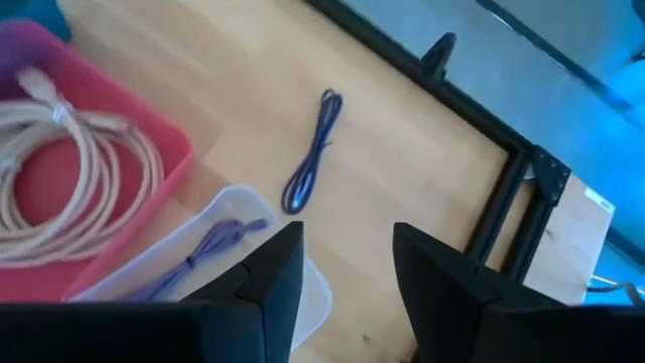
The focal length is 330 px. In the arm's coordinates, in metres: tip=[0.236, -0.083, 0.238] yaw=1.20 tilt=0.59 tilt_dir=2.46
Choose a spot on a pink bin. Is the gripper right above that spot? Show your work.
Pink bin: pixel (30, 46)
Where the gripper would land: (284, 241)
Offset right in the image ≈ -0.237 m
Offset up in the image ≈ 0.171 m
Image right, in the arm's axes = (cos(yaw), sin(yaw)) = (cos(1.20), sin(1.20)) = (0.362, 0.932)
Image up, in the arm's axes = (-sin(yaw), cos(yaw)) = (-0.932, 0.362)
Move = offset right × image right + offset up × image up = -0.237 × (0.362, 0.932) + 0.171 × (-0.932, 0.362) = (-0.245, -0.159) m
New position = tip + move = (0.236, -0.083) + (-0.245, -0.159) = (-0.009, -0.242) m
Length of the move = √((-0.245)² + (-0.159)²) = 0.292 m
Lined up (within 0.02 m)? 0.292 ≥ 0.02, so no
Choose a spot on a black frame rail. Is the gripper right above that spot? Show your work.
Black frame rail: pixel (424, 70)
Where the gripper would land: (284, 241)
Offset right in the image ≈ 0.171 m
Offset up in the image ≈ 0.215 m
Image right, in the arm's axes = (cos(yaw), sin(yaw)) = (cos(1.20), sin(1.20)) = (0.362, 0.932)
Image up, in the arm's axes = (-sin(yaw), cos(yaw)) = (-0.932, 0.362)
Move = offset right × image right + offset up × image up = 0.171 × (0.362, 0.932) + 0.215 × (-0.932, 0.362) = (-0.138, 0.237) m
New position = tip + move = (0.236, -0.083) + (-0.138, 0.237) = (0.098, 0.154) m
Length of the move = √((-0.138)² + 0.237²) = 0.274 m
Lined up (within 0.02 m)? 0.274 ≥ 0.02, so no
